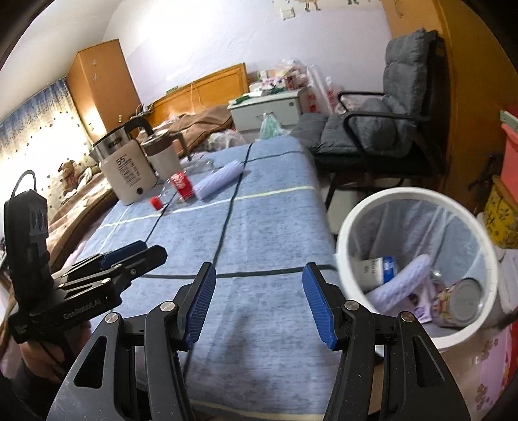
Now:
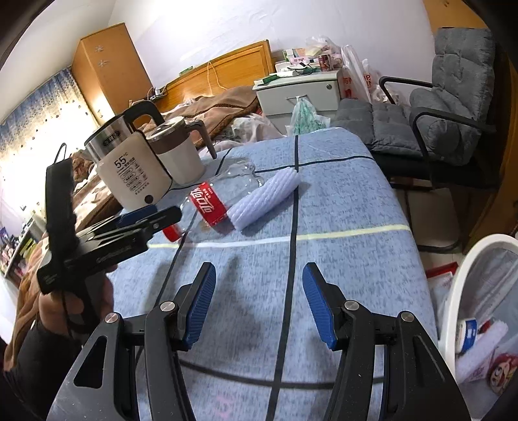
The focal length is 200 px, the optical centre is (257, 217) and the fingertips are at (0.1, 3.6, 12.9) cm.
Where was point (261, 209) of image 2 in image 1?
[215, 185]
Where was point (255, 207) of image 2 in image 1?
[211, 184]
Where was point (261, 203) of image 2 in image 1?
[215, 181]
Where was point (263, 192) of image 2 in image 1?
[217, 174]
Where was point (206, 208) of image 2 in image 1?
[180, 185]
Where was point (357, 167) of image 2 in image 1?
[287, 158]
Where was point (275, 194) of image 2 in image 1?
[224, 175]
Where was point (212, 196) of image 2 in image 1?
[185, 177]
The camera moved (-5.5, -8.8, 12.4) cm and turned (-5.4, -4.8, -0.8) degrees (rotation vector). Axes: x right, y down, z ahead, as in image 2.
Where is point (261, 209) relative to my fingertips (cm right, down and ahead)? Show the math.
In image 1: (215, 185)
Lens distortion: small
With the camera's turn undone = (215, 185) rotated by (5.4, 4.8, 0.8) degrees = (232, 165)
Parallax in y = 165 − 209 = -44 px
Pixels from centre = 165 − 217 = -52 px
Depth = (focal length × move down − pixels from centre × move ahead) / parallax = (200 × (-8.8) − (-52) × 12.4) / (-44) = (-1760 − (-644.8)) / (-44) = -1115.2 / (-44) = 25.3 cm
Right of the camera = (x − centre x) × depth / focal length = (261 − 257) × 25.3 / 200 = 0.5 cm
Down from the camera = (y − centre y) × depth / focal length = (209 − 217) × 25.3 / 200 = -1.0 cm
Offset = (right, down, depth) − fingertips = (0.5, -1.0, 25.3) − (0.1, 3.6, 12.9) = (0.4, -4.6, 12.4) cm
Between the fingers? no
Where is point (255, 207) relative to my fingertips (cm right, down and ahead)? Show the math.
In image 1: (211, 184)
Lens distortion: small
With the camera's turn undone = (211, 184) rotated by (5.4, 4.8, 0.8) degrees = (228, 164)
Parallax in y = 164 − 207 = -43 px
Pixels from centre = 164 − 217 = -53 px
Depth = (focal length × move down − pixels from centre × move ahead) / parallax = (200 × (-8.8) − (-53) × 12.4) / (-43) = (-1760 − (-657.2)) / (-43) = -1102.8 / (-43) = 25.6 cm
Right of the camera = (x − centre x) × depth / focal length = (255 − 257) × 25.6 / 200 = -0.3 cm
Down from the camera = (y − centre y) × depth / focal length = (207 − 217) × 25.6 / 200 = -1.3 cm
Offset = (right, down, depth) − fingertips = (-0.3, -1.3, 25.6) − (0.1, 3.6, 12.9) = (-0.4, -4.9, 12.7) cm
Between the fingers? no
